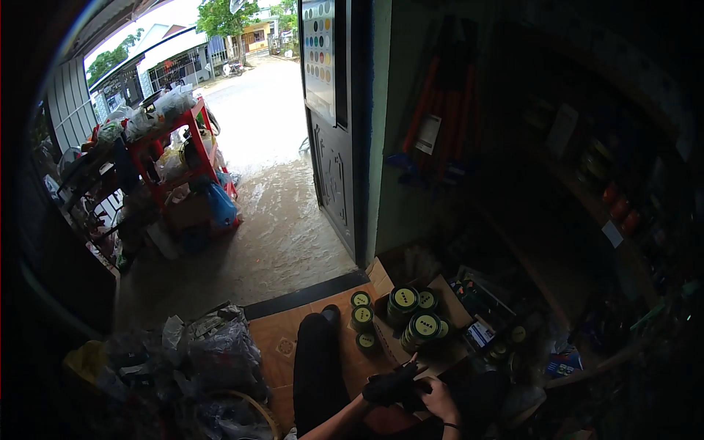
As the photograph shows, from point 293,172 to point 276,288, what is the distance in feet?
3.749

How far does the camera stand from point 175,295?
3.832 ft

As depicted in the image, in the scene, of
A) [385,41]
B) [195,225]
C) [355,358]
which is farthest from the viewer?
[195,225]

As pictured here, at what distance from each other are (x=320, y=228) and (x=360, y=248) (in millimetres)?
466

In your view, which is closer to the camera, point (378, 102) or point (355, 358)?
point (378, 102)

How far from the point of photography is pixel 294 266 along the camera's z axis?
1331 millimetres

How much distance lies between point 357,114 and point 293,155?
1.714 meters

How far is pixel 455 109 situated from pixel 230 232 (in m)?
1.519

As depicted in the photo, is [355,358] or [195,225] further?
[195,225]

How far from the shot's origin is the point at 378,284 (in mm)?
1058

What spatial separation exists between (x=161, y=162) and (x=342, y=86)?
4.435ft

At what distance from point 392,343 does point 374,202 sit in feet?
1.844

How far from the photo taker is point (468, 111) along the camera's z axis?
0.523 meters

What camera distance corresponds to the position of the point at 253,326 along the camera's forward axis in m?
1.026

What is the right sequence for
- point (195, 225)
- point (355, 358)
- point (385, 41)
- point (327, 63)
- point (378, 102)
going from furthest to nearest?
1. point (195, 225)
2. point (355, 358)
3. point (327, 63)
4. point (378, 102)
5. point (385, 41)

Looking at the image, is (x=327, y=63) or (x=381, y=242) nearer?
(x=327, y=63)

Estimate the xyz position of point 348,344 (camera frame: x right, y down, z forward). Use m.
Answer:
(-0.075, 0.573, 0.983)

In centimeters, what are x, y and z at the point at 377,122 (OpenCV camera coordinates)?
(4.0, -30.0, 60.8)

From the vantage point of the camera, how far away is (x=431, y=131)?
20.99 inches

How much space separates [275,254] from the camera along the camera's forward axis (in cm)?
138.7

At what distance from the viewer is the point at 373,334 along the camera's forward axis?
96.6 cm

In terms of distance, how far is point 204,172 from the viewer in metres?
1.111

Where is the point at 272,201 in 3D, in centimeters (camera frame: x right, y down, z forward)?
(-74.1, -20.1, 171.6)
